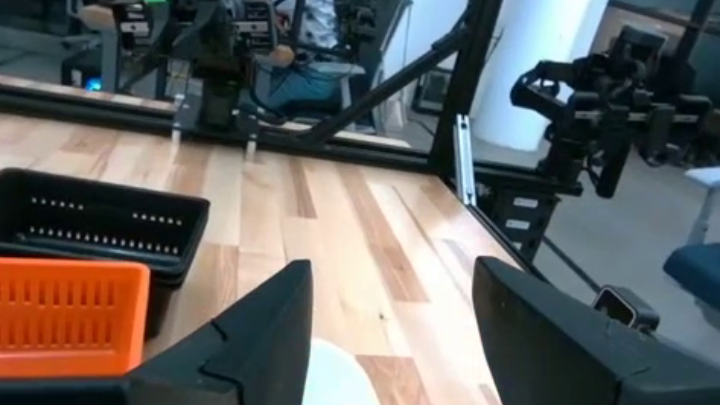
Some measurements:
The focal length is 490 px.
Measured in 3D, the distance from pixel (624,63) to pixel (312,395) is 0.761 m.
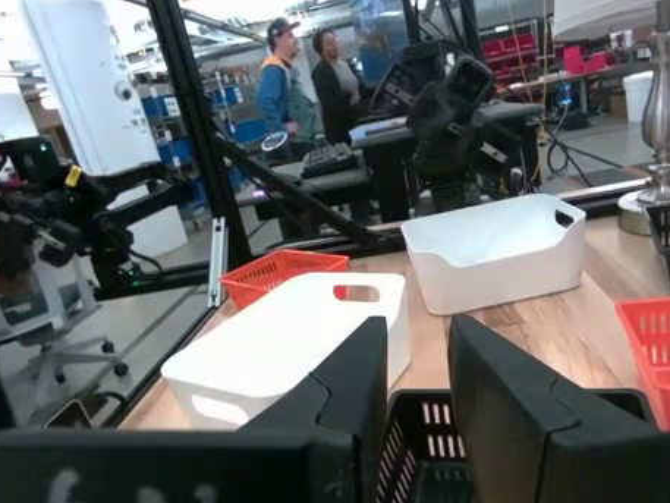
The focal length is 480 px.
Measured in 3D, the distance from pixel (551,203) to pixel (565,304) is 0.169 m.
